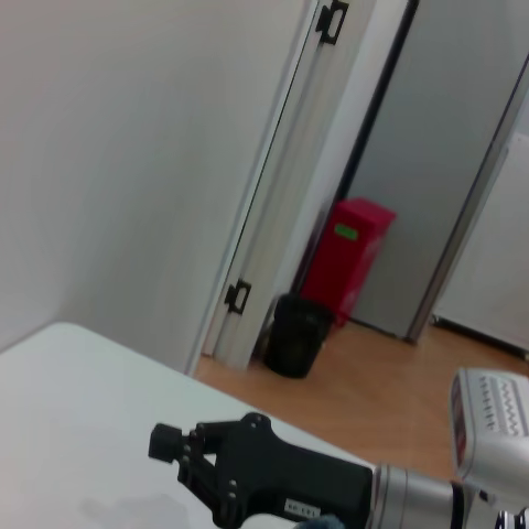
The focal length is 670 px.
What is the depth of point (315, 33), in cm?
206.1
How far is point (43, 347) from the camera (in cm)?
69.9
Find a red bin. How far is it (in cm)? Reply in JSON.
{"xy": [348, 258], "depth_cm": 269.3}
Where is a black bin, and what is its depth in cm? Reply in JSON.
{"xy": [297, 334], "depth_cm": 235.9}
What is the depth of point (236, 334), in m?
2.38
